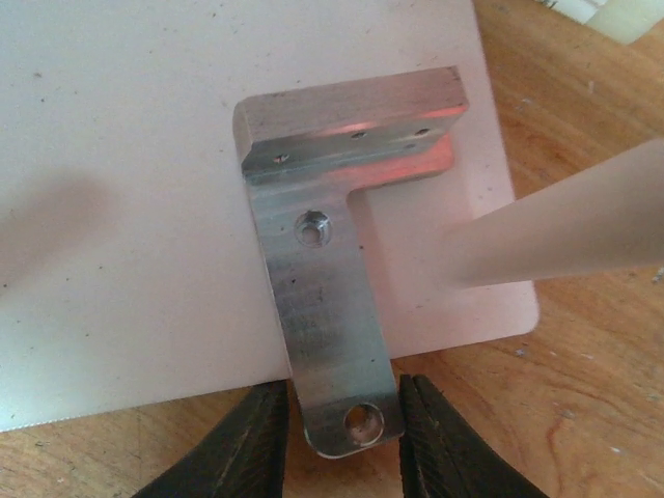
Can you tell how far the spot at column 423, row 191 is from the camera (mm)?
96 millimetres, roughly.
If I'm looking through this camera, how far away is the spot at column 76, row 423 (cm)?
9.3 centimetres.
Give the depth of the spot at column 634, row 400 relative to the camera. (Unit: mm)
I'd say 116 millimetres.
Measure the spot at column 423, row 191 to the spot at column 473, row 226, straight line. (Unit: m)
Roughly 0.016 metres in a straight line.
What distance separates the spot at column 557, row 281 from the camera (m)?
About 0.117 metres.
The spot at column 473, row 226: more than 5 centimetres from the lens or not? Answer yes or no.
yes
